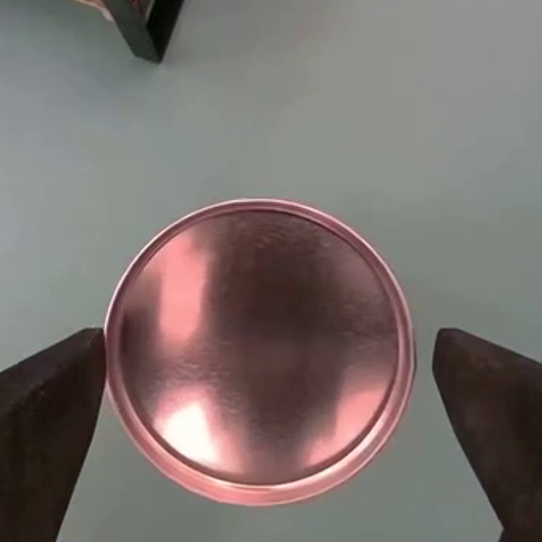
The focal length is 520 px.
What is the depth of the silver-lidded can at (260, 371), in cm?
10.4
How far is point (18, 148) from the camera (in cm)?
20.6
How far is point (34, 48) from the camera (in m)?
0.204
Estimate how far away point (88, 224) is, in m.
0.207
